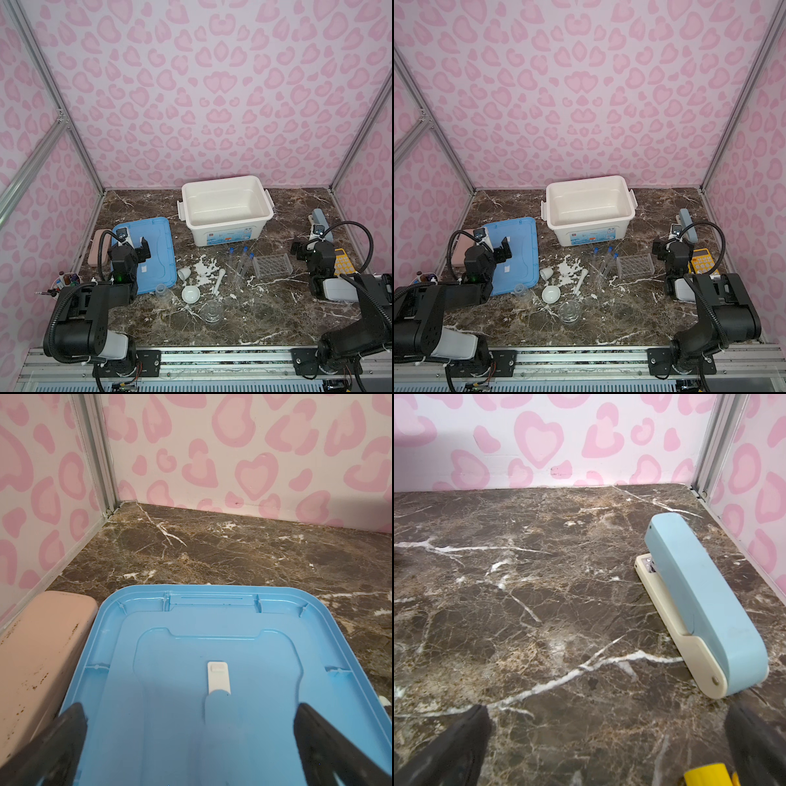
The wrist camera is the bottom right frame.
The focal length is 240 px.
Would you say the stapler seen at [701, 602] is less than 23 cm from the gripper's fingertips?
Yes
